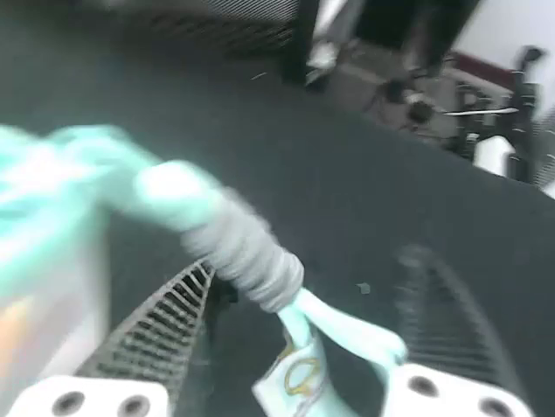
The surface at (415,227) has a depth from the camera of 320 millimeters.
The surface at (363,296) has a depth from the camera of 284 millimeters.
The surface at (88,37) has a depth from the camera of 383 millimeters.
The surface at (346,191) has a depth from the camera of 329 millimeters.
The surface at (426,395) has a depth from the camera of 73 millimeters.
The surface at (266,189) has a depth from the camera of 320 millimeters.
